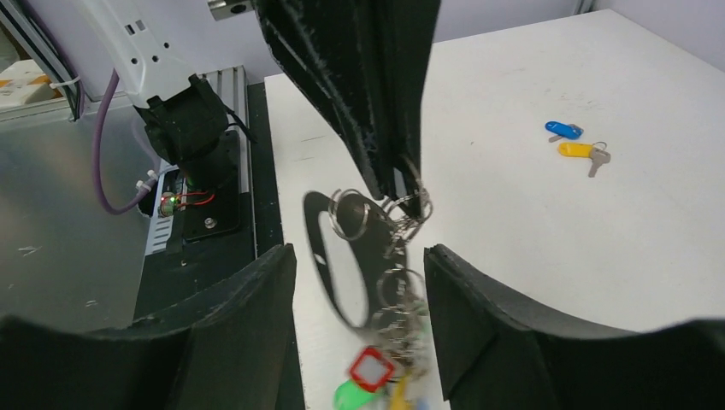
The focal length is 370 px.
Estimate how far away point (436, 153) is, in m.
0.507
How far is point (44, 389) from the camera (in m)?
0.036
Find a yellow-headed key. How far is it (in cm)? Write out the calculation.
Pixel: (574, 149)
Edge pixels: (558, 148), (590, 151)
Apparent size = sqrt((590 - 558)^2 + (151 - 148)^2) = 32 px
Physical size: about 4.1 cm
Depth = focal length * physical size / apparent size = 370 * 4.1 / 32 = 47.4 cm
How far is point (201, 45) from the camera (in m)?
0.678
